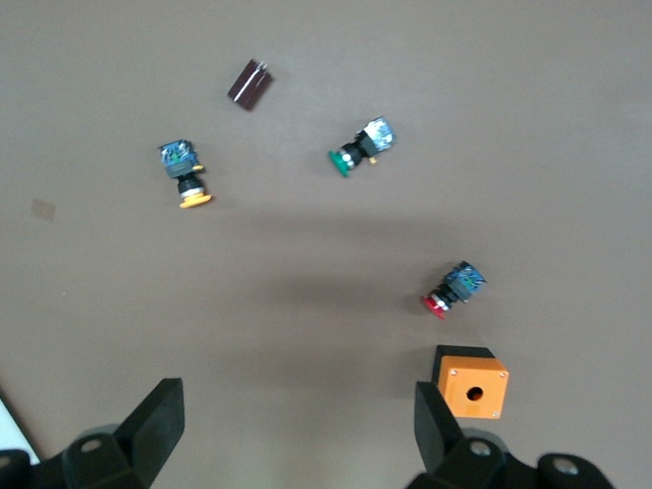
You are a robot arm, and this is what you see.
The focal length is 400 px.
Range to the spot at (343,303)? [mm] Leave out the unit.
544
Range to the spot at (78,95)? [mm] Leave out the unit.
480
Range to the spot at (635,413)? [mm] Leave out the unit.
584
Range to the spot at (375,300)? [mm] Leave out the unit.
542
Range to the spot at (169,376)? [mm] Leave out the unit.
571
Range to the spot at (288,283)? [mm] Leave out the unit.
537
